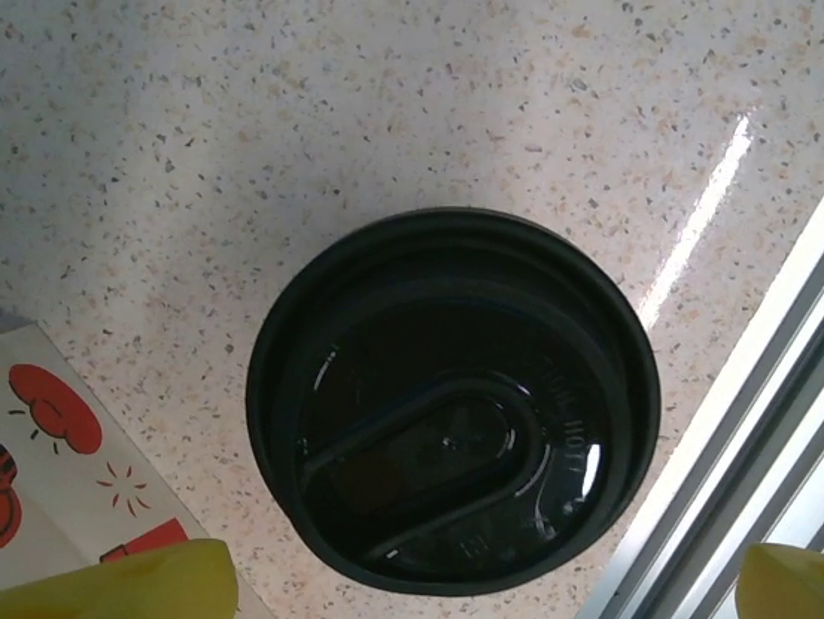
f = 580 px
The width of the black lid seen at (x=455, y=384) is 9 cm.
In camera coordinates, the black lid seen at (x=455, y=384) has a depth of 12 cm.
